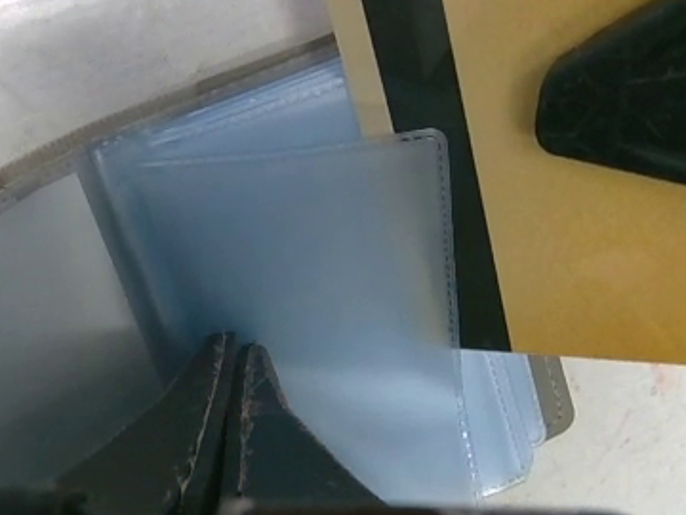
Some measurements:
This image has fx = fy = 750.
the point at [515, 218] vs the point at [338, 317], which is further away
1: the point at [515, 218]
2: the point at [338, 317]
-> 2
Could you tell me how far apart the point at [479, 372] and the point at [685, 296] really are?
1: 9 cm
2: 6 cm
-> 2
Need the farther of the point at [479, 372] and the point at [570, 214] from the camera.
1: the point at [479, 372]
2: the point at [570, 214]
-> 1
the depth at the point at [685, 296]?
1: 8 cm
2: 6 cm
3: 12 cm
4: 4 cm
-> 3
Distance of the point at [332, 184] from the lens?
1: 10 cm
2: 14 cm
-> 2
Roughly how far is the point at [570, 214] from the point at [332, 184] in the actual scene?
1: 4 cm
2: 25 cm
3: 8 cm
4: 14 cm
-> 1
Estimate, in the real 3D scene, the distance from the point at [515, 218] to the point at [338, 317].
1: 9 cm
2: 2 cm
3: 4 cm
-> 3
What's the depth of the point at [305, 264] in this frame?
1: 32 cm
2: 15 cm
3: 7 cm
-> 2
